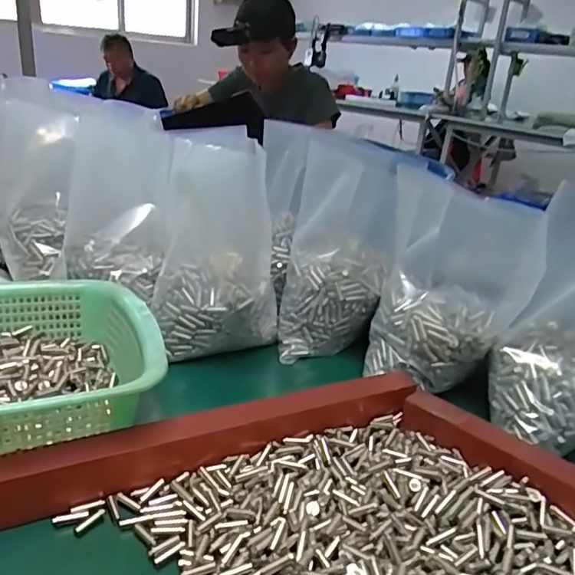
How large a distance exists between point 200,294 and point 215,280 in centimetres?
2.2

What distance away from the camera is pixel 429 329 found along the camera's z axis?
476 mm

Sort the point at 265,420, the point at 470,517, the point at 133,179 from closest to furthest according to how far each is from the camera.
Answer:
the point at 470,517 < the point at 265,420 < the point at 133,179

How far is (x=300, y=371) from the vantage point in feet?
1.834

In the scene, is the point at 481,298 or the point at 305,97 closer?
the point at 481,298

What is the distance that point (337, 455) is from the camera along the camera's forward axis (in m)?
0.414

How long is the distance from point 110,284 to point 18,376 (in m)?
0.142

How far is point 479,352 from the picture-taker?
0.474 meters

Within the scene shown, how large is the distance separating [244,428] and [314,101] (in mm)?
1248

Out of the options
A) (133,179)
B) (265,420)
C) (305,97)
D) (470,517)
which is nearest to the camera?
(470,517)

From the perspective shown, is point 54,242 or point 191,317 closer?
point 191,317

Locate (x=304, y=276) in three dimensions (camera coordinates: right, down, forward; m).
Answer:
(0.019, -0.012, 0.563)

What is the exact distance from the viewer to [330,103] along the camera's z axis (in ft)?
4.673

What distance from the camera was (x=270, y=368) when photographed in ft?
1.812

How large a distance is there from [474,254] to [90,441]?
14.00 inches

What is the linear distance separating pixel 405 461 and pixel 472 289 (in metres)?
0.185

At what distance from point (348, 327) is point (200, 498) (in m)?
0.257

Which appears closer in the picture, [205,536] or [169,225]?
[205,536]

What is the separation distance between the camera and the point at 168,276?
0.527m

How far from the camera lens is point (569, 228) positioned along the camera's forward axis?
1.395 feet

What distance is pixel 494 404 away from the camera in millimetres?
455

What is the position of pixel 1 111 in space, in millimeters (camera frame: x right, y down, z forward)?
(-371, -228, 677)

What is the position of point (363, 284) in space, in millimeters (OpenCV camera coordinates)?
(78, -3, 538)
